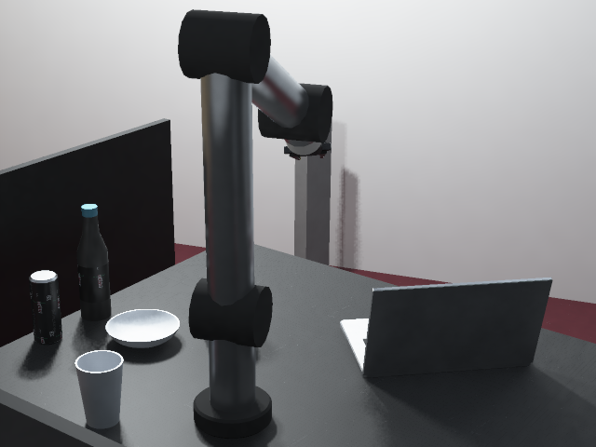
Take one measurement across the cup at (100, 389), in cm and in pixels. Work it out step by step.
Physical size ~ 6.4 cm
Opposite edges: (80, 389), (120, 389)
Apparent size = 120 - 80 = 40 px
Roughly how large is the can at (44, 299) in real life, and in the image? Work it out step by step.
Physical size ~ 13.9 cm
Opposite edges: (42, 271), (48, 343)
Apparent size = sqrt((48 - 42)**2 + (343 - 271)**2) = 72 px
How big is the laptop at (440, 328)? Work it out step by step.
Physical size ~ 37.9 cm
Opposite edges: (343, 334), (542, 322)
Apparent size = sqrt((542 - 343)**2 + (334 - 322)**2) = 199 px
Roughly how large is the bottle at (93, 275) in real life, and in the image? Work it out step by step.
Physical size ~ 23.8 cm
Opposite edges: (89, 204), (96, 321)
Apparent size = sqrt((96 - 89)**2 + (321 - 204)**2) = 117 px
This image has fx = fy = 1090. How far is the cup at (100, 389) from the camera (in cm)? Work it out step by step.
Distance = focal length * physical size / apparent size = 1090 * 6.4 / 40 = 174.4 cm
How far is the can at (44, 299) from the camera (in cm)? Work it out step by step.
Distance = focal length * physical size / apparent size = 1090 * 13.9 / 72 = 210.4 cm
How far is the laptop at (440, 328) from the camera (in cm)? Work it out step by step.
Distance = focal length * physical size / apparent size = 1090 * 37.9 / 199 = 207.6 cm
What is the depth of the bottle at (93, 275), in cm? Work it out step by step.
Distance = focal length * physical size / apparent size = 1090 * 23.8 / 117 = 221.7 cm
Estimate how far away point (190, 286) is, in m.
2.32
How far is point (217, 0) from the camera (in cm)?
425.9
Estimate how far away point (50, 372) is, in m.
1.96
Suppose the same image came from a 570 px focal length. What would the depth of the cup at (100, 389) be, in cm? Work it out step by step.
Distance = focal length * physical size / apparent size = 570 * 6.4 / 40 = 91.2 cm
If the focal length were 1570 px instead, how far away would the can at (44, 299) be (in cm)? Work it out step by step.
Distance = focal length * physical size / apparent size = 1570 * 13.9 / 72 = 303.1 cm
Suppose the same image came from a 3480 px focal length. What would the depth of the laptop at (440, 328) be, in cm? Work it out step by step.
Distance = focal length * physical size / apparent size = 3480 * 37.9 / 199 = 662.8 cm
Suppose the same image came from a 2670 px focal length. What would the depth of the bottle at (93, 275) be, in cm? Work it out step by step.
Distance = focal length * physical size / apparent size = 2670 * 23.8 / 117 = 543.1 cm
